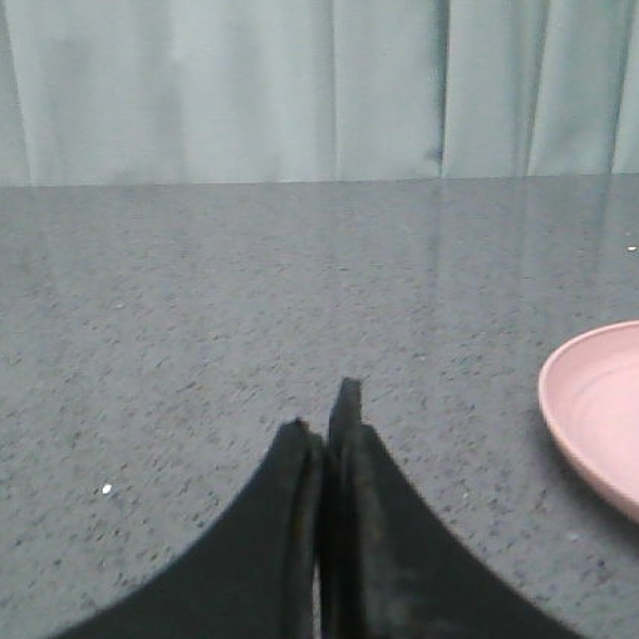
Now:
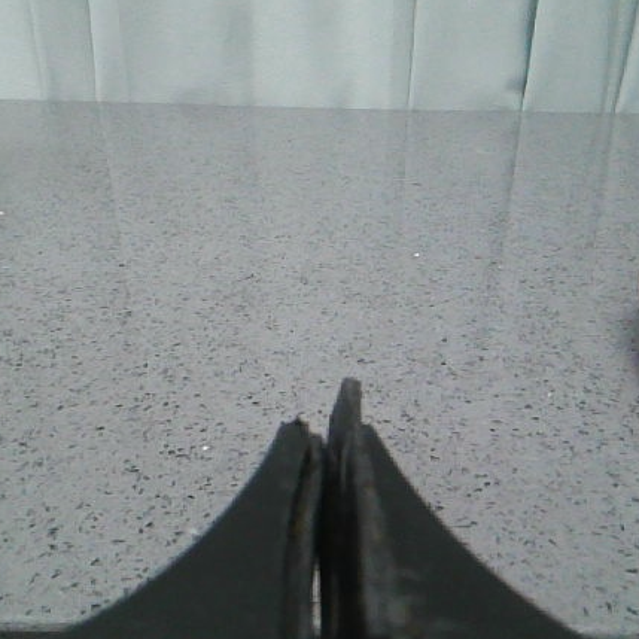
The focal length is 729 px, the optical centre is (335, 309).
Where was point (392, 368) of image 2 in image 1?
hidden
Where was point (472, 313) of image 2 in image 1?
[398, 411]
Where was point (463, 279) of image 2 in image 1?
[389, 374]
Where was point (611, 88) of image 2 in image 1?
[522, 155]
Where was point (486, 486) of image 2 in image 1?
hidden
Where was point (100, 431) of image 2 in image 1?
[58, 564]
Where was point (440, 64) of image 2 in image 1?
[363, 140]
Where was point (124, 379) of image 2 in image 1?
[77, 507]
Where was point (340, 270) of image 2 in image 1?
[276, 371]
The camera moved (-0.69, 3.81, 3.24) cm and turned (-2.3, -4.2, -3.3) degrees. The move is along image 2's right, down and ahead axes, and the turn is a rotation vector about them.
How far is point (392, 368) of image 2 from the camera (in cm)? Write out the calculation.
Match in image 1: hidden, so can't triangulate
Estimated depth ≈ 29.2 cm
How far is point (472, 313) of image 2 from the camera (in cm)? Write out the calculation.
Match in image 1: (398, 411)
Lens distortion: small
With the camera's turn undone = (398, 411) rotated by (2.3, 4.2, 3.3) degrees = (447, 387)
Disparity in y = 387 - 313 = 74 px
Pixels from centre = 387 - 309 = 78 px
Depth = (focal length × move down - pixels from centre × move ahead) / disparity = (729 × 3.81 - 78 × 3.24) / 74 = (2777.49 - 252.72) / 74 = 2524.77 / 74 = 34.1 cm
